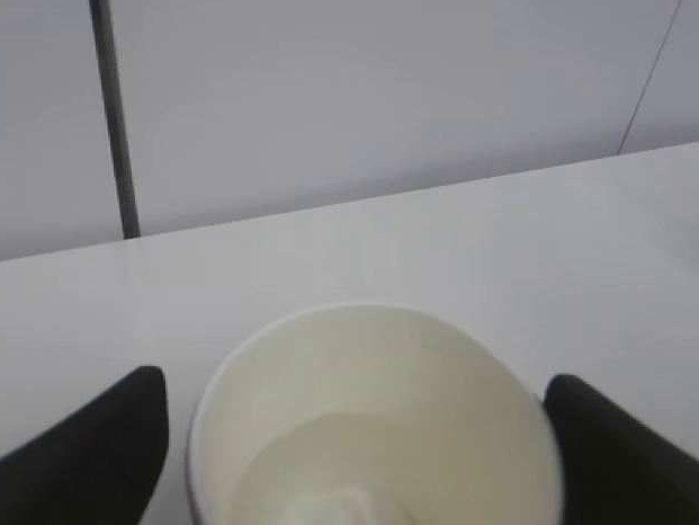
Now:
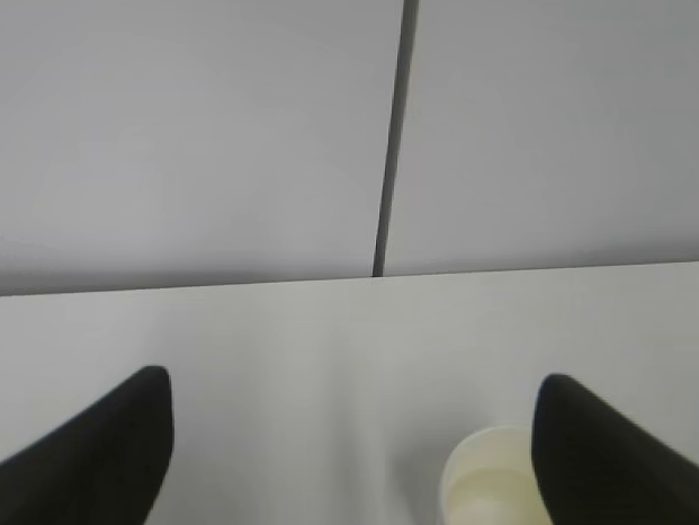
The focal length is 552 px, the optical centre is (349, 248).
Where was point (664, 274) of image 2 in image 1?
[486, 192]
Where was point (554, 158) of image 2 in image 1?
[335, 31]
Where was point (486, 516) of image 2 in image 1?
[329, 513]
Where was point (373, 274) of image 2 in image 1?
[124, 235]
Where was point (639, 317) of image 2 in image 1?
[473, 232]
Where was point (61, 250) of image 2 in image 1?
out of view
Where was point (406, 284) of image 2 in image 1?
[177, 239]
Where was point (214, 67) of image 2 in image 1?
out of view
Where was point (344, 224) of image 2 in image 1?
[54, 146]
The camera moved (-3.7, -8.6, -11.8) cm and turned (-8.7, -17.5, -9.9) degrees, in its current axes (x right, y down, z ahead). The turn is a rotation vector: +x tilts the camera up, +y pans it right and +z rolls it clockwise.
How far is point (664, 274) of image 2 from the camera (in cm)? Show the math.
In image 1: (486, 192)
Lens distortion: small
Without the rotation = (486, 192) rotated by (8.7, 17.5, 9.9) degrees = (710, 136)
Disparity in y = 136 - 274 = -138 px
Pixels from centre = 136 - 248 = -112 px
Depth = (focal length * move down - pixels from centre * move ahead) / disparity = (552 * (-8.6) - (-112) * (-11.8)) / (-138) = (-4747.2 - 1321.6) / (-138) = -6068.8 / (-138) = 44.0 cm
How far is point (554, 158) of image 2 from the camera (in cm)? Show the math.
In image 1: (335, 31)
Lens distortion: small
Without the rotation = (335, 31) rotated by (8.7, 17.5, 9.9) degrees = (565, -71)
Disparity in y = -71 - 158 = -229 px
Pixels from centre = -71 - 248 = -319 px
Depth = (focal length * move down - pixels from centre * move ahead) / disparity = (552 * (-8.6) - (-319) * (-11.8)) / (-229) = (-4747.2 - 3764.2) / (-229) = -8511.4 / (-229) = 37.2 cm
